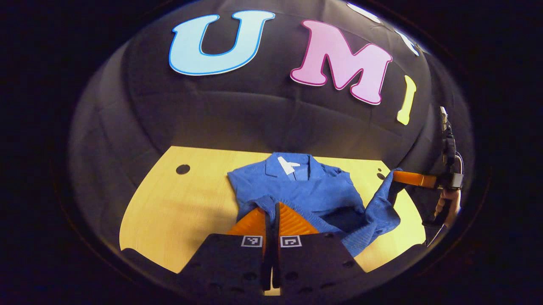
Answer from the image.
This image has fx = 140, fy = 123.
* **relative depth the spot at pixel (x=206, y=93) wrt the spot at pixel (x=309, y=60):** 5.1 cm
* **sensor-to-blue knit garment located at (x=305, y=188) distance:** 38.8 cm
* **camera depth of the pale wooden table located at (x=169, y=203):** 29.0 cm
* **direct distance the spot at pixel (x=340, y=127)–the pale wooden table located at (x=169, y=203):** 65.3 cm
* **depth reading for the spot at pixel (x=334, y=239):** 6.3 cm
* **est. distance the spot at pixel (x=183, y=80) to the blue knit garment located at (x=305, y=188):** 54.1 cm
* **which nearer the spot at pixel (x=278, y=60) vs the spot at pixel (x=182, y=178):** the spot at pixel (x=278, y=60)
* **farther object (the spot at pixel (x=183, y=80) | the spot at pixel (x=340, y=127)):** the spot at pixel (x=340, y=127)
